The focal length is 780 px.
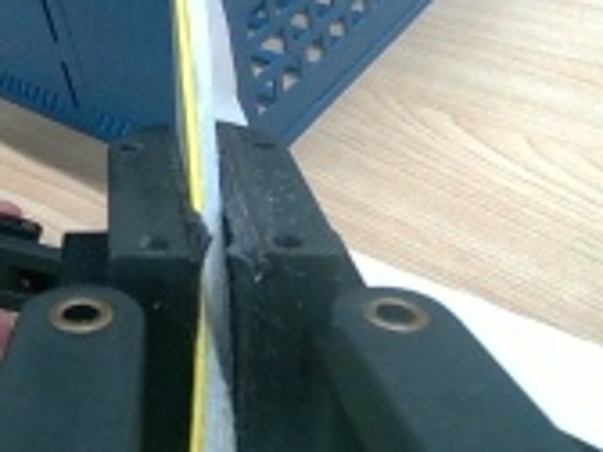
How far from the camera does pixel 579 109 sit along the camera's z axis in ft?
1.09

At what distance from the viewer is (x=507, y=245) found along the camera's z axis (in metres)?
0.29

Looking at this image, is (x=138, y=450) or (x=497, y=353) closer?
(x=138, y=450)

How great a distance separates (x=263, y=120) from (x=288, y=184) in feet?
0.71

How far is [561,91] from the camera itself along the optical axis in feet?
1.12

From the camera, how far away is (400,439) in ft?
0.21

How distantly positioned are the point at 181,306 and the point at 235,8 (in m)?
0.20

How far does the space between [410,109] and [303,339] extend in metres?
0.27

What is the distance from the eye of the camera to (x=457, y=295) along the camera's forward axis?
0.27 metres

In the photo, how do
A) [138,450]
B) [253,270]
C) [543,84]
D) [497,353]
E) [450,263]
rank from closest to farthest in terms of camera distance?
[138,450]
[253,270]
[497,353]
[450,263]
[543,84]

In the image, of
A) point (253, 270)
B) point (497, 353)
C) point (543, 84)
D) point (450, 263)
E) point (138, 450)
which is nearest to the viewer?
point (138, 450)

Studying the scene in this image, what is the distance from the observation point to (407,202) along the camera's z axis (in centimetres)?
30.2

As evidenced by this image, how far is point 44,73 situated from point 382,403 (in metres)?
0.30

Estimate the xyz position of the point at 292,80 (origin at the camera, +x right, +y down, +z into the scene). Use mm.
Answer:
(-4, -59, 320)

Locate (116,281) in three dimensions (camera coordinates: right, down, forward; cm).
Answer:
(-1.9, 0.6, 7.8)

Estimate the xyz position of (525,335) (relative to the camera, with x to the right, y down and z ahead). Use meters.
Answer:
(0.065, 0.032, 0.260)

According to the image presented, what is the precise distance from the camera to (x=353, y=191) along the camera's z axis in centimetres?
30.7

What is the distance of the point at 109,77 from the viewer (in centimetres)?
30.3

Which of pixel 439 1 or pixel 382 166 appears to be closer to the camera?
pixel 382 166

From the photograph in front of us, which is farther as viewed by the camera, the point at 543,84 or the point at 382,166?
the point at 543,84

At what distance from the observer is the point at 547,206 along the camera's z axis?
297mm

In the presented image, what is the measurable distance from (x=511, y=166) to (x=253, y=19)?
111mm

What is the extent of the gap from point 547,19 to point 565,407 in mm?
202
